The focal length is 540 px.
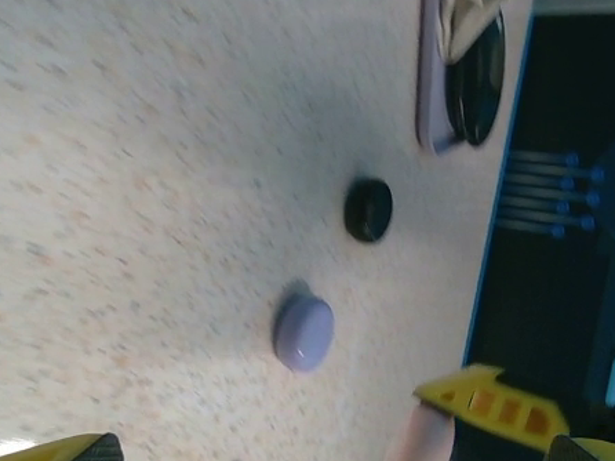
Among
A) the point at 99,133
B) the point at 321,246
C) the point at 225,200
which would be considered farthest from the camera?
the point at 321,246

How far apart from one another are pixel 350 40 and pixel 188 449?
268 mm

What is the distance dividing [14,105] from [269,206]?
151 mm

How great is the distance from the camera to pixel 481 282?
0.848 metres

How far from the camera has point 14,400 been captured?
0.191 metres

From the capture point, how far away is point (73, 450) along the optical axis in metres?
0.081

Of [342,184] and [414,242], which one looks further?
[414,242]

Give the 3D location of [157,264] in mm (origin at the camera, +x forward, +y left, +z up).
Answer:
(241, 66, -15)

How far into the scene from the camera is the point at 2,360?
18.6cm

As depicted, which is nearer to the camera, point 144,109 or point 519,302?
point 144,109

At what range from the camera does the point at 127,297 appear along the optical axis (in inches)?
9.01

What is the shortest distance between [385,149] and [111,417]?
288 mm

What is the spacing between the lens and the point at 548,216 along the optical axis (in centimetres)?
81.6

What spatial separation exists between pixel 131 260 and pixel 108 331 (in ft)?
0.102

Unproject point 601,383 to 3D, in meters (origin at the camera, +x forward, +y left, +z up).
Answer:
(0.747, -0.428, -0.221)

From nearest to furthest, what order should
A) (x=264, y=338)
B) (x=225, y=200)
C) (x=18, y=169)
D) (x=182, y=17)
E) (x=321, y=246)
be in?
(x=18, y=169)
(x=182, y=17)
(x=225, y=200)
(x=264, y=338)
(x=321, y=246)

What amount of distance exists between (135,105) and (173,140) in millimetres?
24

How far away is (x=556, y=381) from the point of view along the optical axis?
778mm

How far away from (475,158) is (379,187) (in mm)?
317

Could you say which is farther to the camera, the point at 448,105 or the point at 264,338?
the point at 448,105

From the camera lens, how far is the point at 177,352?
26.0cm

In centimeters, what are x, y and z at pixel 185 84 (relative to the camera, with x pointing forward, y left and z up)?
(24.1, 5.3, 6.3)

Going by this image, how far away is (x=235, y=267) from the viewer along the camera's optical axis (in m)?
0.288
